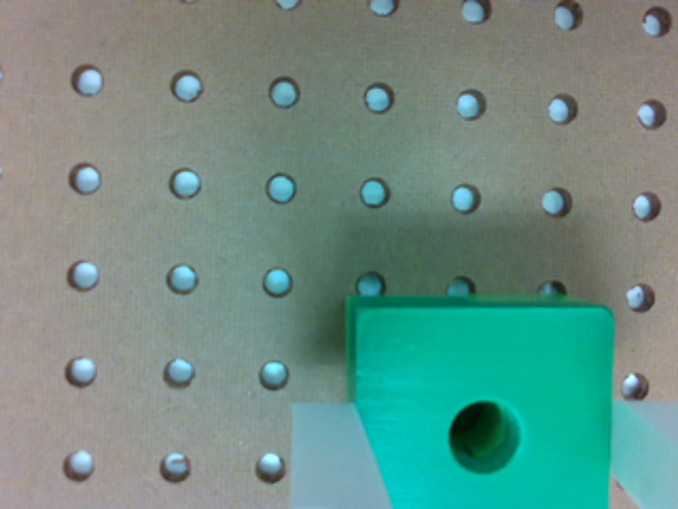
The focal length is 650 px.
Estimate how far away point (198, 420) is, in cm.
17.6
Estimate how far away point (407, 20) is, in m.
0.175
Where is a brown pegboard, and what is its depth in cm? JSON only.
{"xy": [337, 47], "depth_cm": 17.4}
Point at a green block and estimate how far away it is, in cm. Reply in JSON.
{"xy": [513, 370], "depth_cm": 14.6}
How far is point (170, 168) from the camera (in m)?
0.173
